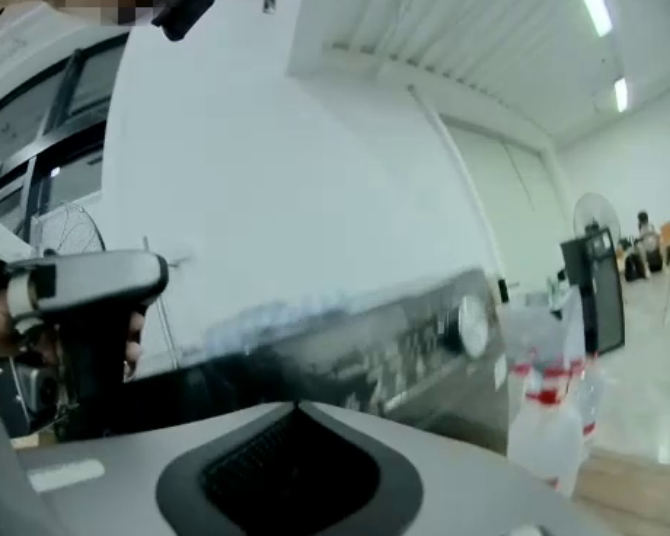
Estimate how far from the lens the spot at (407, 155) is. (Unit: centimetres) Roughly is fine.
It's 145 centimetres away.
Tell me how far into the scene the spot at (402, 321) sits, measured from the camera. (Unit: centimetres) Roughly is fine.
About 22 centimetres.
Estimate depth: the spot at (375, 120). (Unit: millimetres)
About 1434 millimetres.
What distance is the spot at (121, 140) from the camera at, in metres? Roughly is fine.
I'd estimate 0.80 metres.
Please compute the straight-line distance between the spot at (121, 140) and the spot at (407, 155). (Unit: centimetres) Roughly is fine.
It's about 175 centimetres.
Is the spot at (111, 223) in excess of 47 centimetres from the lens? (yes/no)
Yes.
